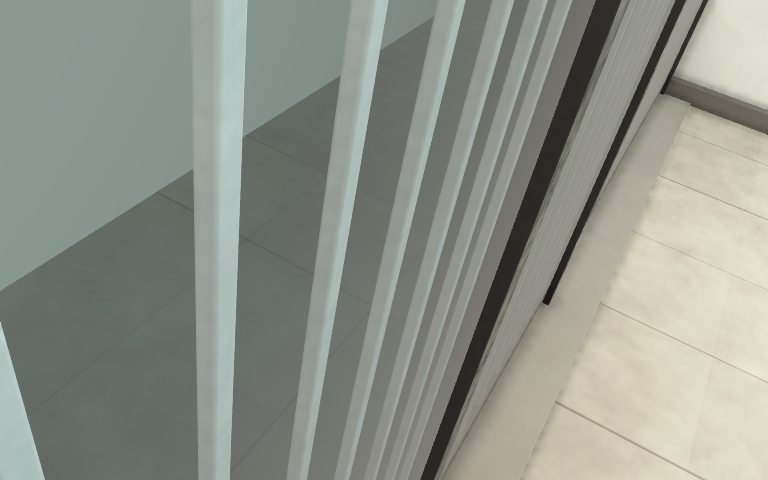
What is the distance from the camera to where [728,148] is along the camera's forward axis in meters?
3.050

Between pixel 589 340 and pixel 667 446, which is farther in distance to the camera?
pixel 589 340

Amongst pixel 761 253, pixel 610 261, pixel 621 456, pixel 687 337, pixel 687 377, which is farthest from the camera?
pixel 761 253

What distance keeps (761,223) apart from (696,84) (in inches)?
37.58

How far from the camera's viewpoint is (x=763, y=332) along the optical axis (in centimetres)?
215.3

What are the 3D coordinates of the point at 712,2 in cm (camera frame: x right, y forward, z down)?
(146.5, 309.6, -105.9)

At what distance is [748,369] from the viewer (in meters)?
2.017

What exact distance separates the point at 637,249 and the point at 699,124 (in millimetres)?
1144

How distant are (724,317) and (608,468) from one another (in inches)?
30.97

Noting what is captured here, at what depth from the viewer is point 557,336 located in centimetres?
197.5

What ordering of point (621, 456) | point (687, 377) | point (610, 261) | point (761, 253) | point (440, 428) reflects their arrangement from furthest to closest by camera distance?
point (761, 253) > point (610, 261) > point (687, 377) > point (621, 456) > point (440, 428)

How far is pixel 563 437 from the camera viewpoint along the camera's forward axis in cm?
172.7

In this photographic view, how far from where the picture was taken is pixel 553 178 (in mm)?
719

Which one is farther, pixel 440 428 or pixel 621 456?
pixel 621 456

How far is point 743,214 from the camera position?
8.715 feet

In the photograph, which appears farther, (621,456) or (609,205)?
(609,205)

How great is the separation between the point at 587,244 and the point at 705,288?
0.400 meters

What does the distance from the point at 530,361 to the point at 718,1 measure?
83.93 inches

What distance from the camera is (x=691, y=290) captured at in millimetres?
2252

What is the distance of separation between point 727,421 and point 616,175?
3.675 ft

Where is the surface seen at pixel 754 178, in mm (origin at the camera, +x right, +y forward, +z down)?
(1539, 2884, -255)

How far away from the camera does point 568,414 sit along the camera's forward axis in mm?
1784

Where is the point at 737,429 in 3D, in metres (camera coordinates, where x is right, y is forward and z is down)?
(0.936, 1.838, 0.502)
